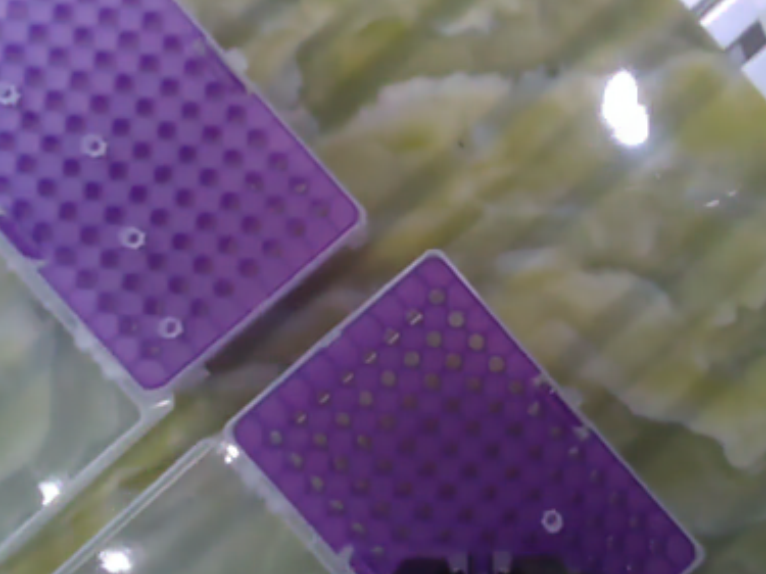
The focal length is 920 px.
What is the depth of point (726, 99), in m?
0.33
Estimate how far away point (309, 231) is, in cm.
26.7
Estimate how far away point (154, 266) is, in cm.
26.3
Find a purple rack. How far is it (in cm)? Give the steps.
Pixel: (133, 170)
Edge pixels: (5, 250), (223, 61)
Size in the image = √((223 - 5)² + (250 - 61)²) = 289 px
True size ≈ 8.1 cm
Distance = focal length × true size / size in the image = 920 × 8.1 / 289 = 25.8 cm
